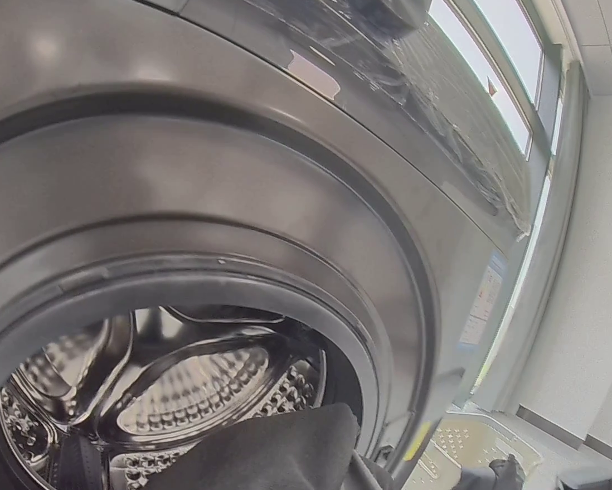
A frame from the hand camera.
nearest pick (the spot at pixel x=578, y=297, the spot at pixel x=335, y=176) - the spot at pixel x=335, y=176
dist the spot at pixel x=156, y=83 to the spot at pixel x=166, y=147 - 2.7 cm
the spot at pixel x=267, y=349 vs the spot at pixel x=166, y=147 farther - the spot at pixel x=267, y=349
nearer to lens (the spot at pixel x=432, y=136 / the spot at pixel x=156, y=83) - the spot at pixel x=156, y=83
